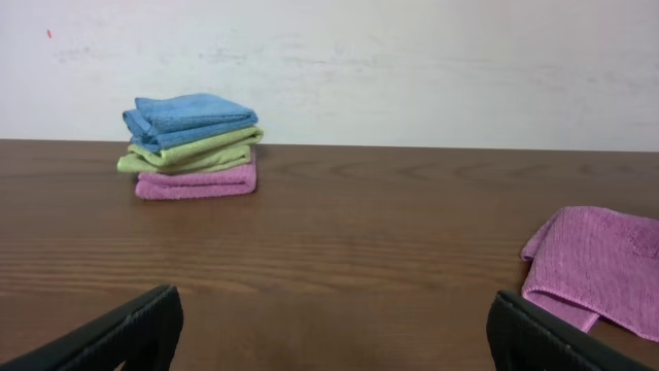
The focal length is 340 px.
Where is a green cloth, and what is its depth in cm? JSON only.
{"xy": [218, 153], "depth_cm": 47.1}
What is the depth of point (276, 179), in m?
0.512
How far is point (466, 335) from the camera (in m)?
0.287
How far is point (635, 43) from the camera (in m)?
0.605
